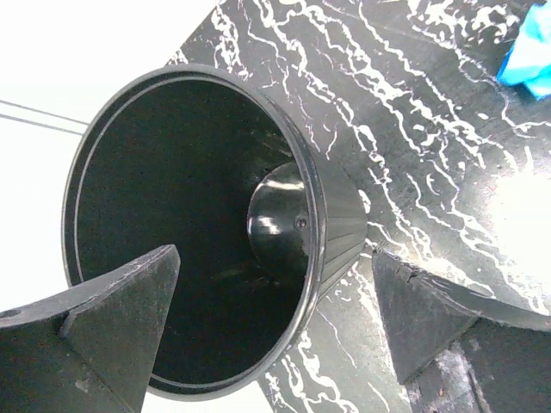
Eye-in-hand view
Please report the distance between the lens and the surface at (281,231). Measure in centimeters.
48.3 cm
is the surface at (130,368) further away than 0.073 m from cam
yep
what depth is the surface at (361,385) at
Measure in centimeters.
44.2 cm
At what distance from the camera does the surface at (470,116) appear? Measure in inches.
15.4 in
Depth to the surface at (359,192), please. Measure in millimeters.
445 mm
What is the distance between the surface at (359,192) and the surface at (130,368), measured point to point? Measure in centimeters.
38.2 cm
